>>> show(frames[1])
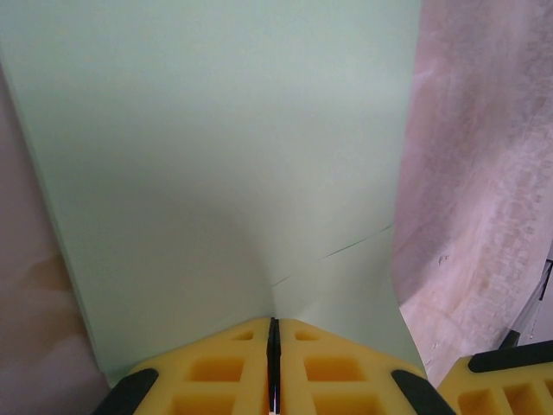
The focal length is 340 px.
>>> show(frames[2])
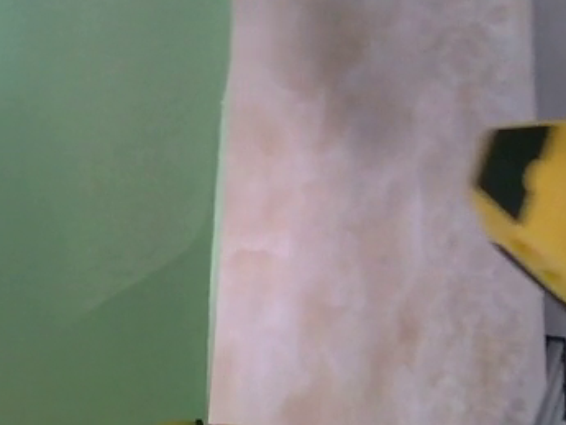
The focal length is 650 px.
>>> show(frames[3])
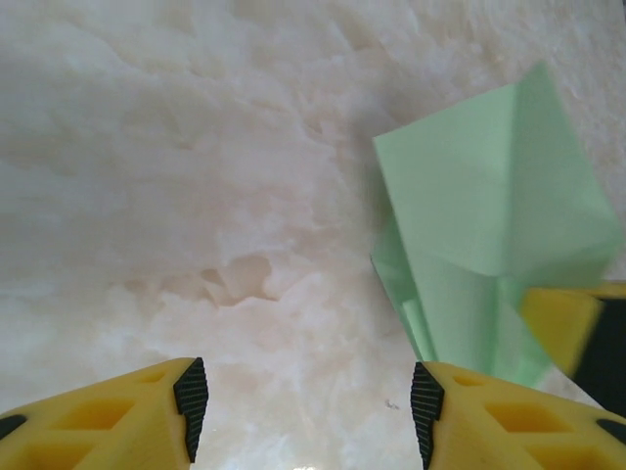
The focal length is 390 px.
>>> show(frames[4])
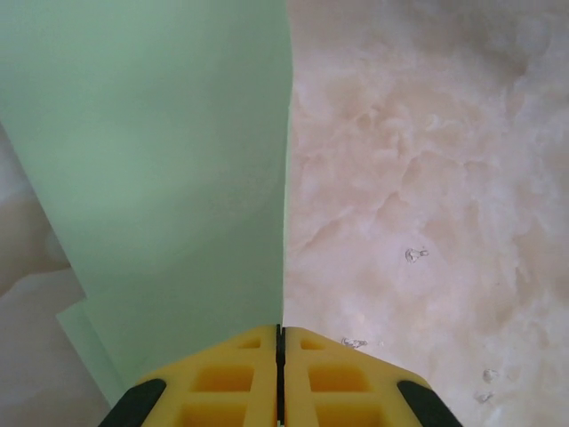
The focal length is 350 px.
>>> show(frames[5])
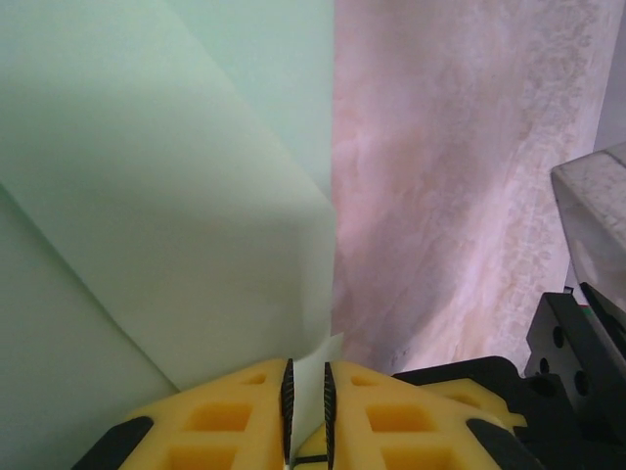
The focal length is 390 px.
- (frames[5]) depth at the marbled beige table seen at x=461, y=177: 0.168 m
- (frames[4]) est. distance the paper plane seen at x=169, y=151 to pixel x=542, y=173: 0.224 m
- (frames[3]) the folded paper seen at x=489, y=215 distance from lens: 0.207 m
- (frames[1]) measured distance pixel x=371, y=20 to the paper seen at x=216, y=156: 0.060 m
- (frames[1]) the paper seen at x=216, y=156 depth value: 0.068 m
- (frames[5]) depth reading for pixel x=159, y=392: 0.076 m
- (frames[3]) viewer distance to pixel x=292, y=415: 0.212 m
